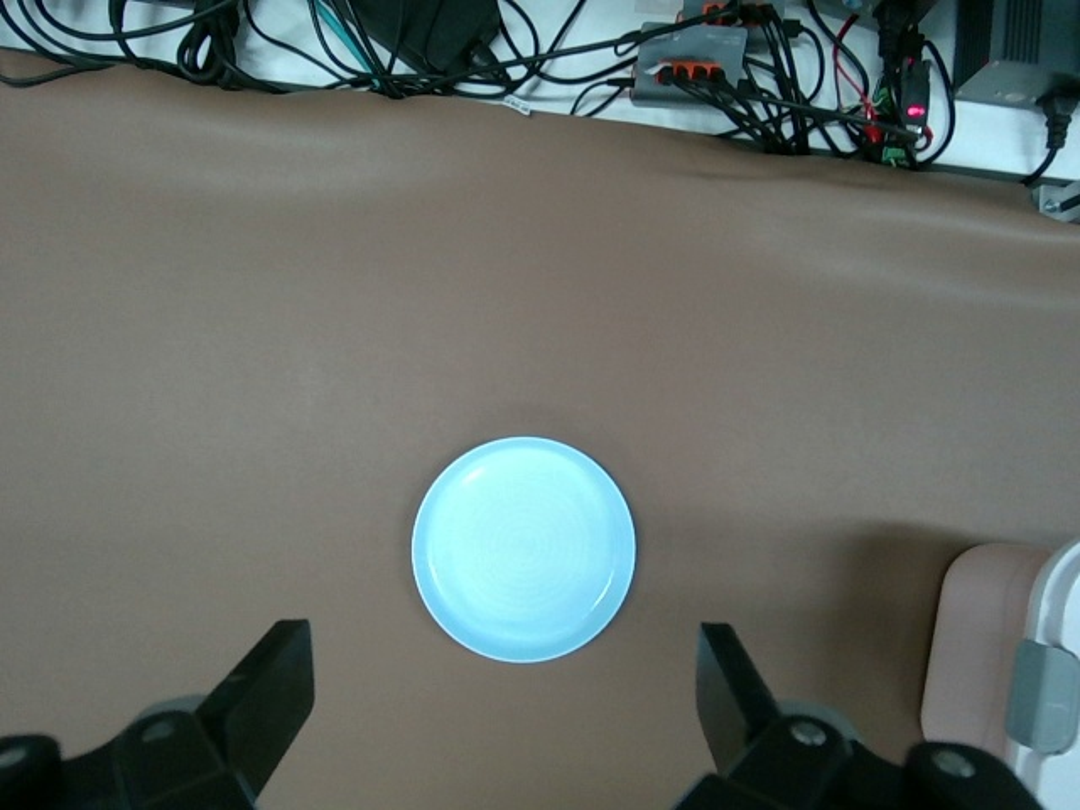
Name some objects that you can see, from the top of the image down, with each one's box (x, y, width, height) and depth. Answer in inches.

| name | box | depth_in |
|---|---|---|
| gray power supply | [953, 0, 127, 108] | 22.3 |
| light blue plate | [412, 437, 222, 226] | 21.9 |

